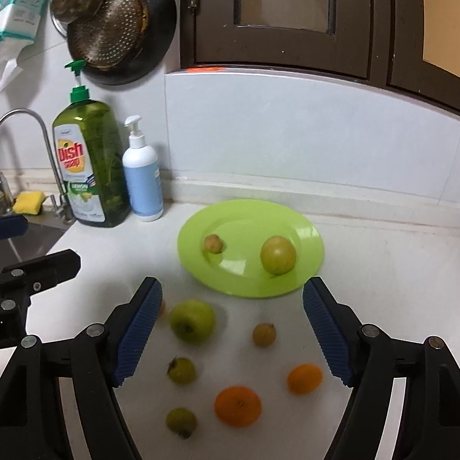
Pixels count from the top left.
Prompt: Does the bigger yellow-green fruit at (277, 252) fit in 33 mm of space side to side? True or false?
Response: false

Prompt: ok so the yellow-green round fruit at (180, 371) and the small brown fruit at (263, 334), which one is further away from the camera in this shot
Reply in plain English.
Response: That's the small brown fruit.

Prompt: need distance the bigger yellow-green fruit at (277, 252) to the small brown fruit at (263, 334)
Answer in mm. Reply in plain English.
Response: I get 112 mm.

